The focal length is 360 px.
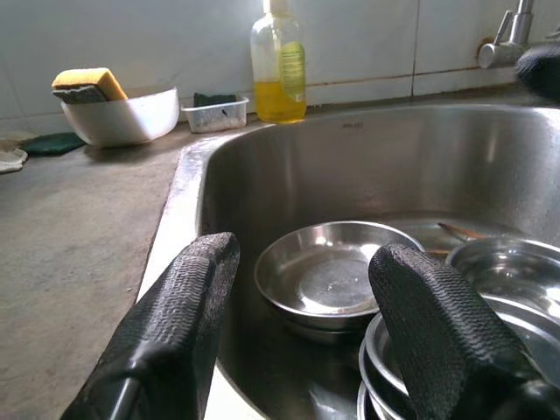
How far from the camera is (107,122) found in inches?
15.43

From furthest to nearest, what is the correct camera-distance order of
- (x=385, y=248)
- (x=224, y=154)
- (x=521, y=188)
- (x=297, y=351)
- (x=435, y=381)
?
(x=521, y=188)
(x=224, y=154)
(x=297, y=351)
(x=385, y=248)
(x=435, y=381)

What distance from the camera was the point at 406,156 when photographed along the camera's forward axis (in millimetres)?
518

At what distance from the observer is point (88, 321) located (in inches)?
5.96

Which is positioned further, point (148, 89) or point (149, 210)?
point (148, 89)

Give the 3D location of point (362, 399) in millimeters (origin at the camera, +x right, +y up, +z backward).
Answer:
(66, -148, -276)

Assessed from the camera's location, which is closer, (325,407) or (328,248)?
(325,407)

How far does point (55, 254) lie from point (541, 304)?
0.47 metres

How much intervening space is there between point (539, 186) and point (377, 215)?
0.21 m

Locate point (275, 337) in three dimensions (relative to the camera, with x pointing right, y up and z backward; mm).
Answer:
(-4, -129, -360)

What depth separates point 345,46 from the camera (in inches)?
20.04

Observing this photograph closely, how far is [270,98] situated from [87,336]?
0.38m

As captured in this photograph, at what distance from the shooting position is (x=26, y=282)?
18.4cm

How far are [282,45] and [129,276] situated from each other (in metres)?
0.36

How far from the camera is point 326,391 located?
30.7cm

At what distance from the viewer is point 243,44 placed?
1.591 feet

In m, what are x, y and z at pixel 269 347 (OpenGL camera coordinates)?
(-0.009, -0.136, -0.350)

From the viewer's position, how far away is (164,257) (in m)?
0.19

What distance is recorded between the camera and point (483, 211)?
1.656ft

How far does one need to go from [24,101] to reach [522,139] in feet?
2.16

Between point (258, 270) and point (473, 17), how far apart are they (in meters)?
0.49

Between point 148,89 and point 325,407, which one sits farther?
point 148,89

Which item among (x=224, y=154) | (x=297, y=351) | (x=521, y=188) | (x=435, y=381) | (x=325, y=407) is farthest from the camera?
(x=521, y=188)
